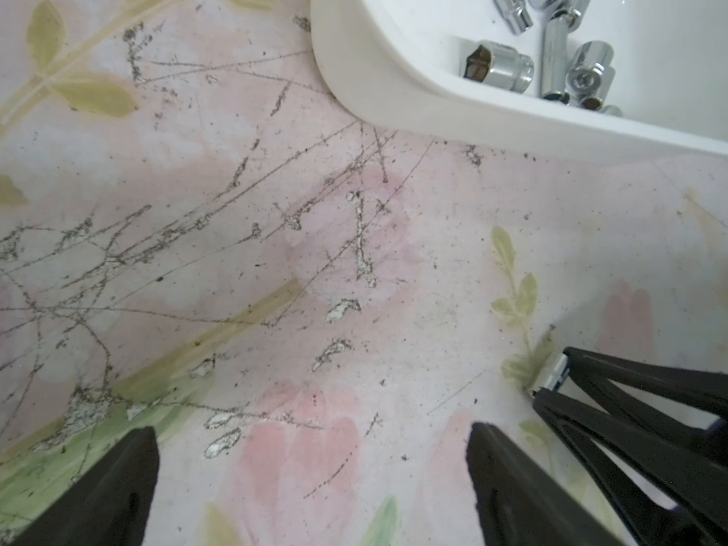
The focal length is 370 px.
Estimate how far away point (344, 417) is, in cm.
17.1
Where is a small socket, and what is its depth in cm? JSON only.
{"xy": [510, 1], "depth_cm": 21.8}
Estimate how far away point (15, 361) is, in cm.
13.3
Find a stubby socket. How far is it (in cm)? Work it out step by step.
Location: (495, 65)
Opposite edges: (467, 57), (533, 74)
Apparent size = √((533 - 467)² + (74 - 57)²) = 68 px
Actual size ≈ 3.4 cm
Distance from the camera = focal length × actual size / apparent size = 370 × 3.4 / 68 = 18.5 cm
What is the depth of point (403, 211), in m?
0.190
